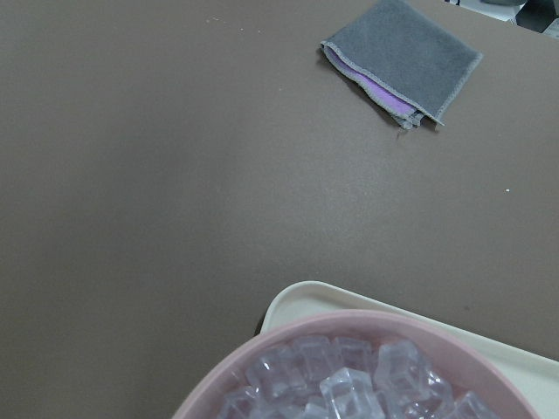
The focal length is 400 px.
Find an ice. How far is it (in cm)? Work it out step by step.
Position in the image: (346, 390)
Edge pixels: (328, 406), (372, 389)
Span in the image = sqrt((372 - 328)**2 + (406 - 389)**2) = 47 px
Physical span ~ 2.4 cm
Distance from the camera = focal length * physical span / span in the image = 400 * 2.4 / 47 = 20.4 cm
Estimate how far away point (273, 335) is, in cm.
20.1
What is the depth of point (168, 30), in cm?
38.2
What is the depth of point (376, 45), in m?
0.402
